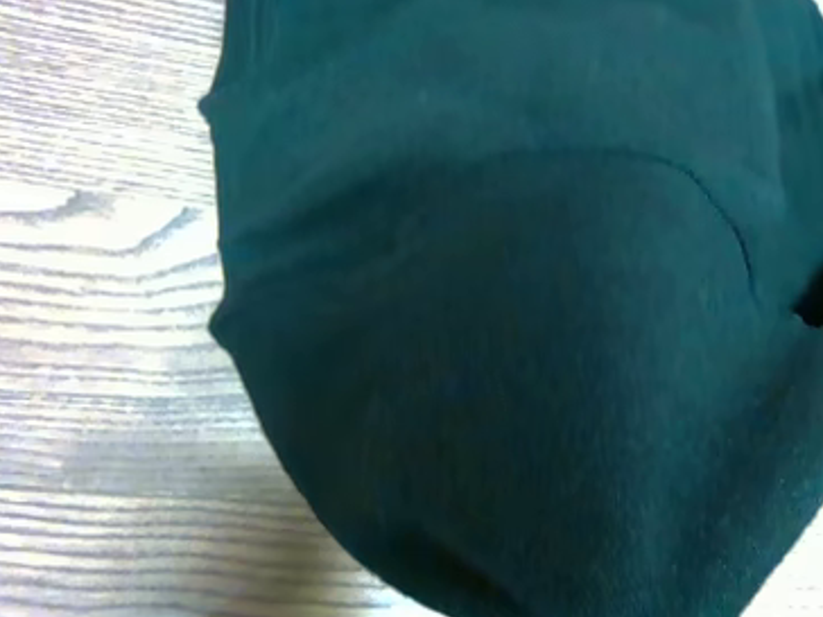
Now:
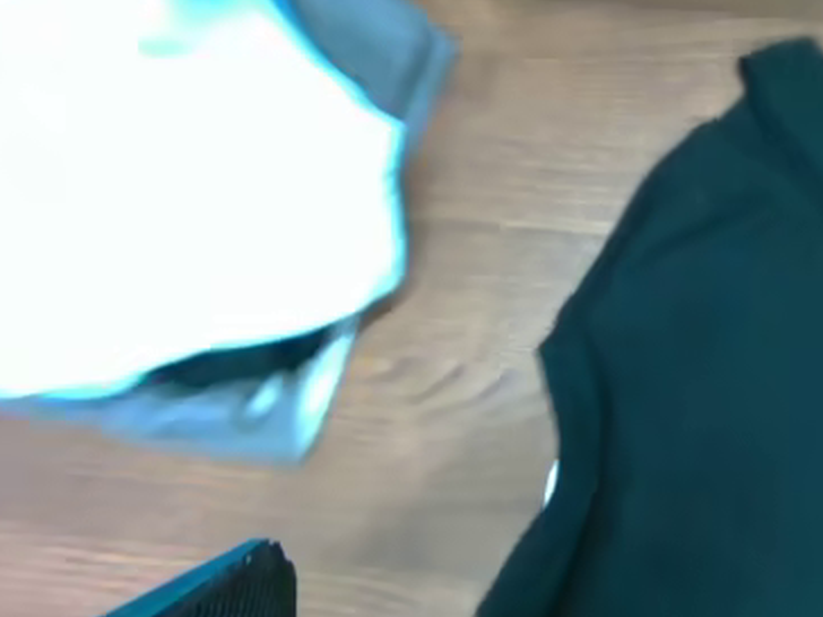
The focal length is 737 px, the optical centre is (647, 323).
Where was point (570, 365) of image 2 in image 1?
out of view
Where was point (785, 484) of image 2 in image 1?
out of view
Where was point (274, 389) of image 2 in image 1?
out of view
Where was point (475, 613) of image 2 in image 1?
out of view
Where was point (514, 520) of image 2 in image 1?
out of view
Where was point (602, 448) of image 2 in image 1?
out of view
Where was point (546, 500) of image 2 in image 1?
out of view
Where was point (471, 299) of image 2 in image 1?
out of view
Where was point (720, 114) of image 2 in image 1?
out of view
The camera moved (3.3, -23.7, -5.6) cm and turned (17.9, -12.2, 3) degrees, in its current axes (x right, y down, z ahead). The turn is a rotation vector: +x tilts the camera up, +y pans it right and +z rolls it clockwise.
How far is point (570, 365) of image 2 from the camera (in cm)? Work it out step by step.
Same point in image 1: out of view, so can't triangulate
Depth: about 44.2 cm
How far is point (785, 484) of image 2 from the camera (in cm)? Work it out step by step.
Same point in image 1: out of view, so can't triangulate
Depth: about 43.0 cm
